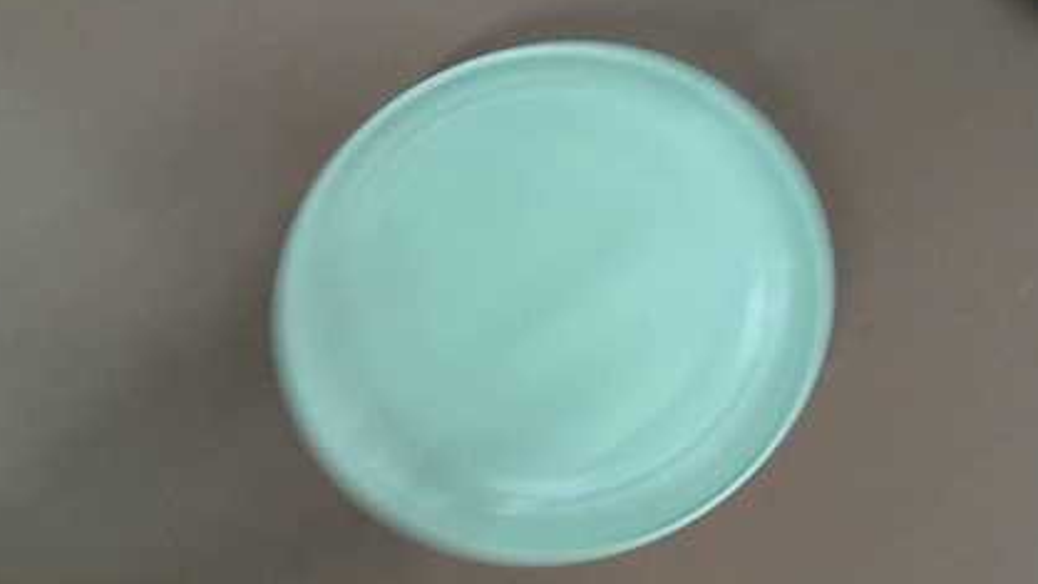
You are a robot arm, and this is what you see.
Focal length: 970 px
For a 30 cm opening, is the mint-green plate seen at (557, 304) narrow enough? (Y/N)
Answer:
Y
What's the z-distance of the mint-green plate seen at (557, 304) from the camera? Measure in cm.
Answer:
36.5
